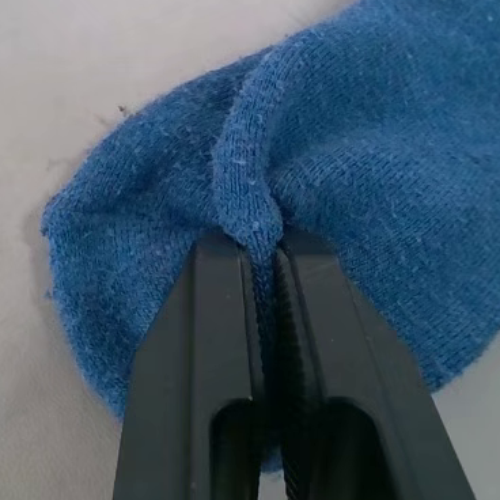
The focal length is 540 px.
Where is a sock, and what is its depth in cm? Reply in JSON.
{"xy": [440, 128], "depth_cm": 12.5}
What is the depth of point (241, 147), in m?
0.097
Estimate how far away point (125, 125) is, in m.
0.109
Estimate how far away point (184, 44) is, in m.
0.134
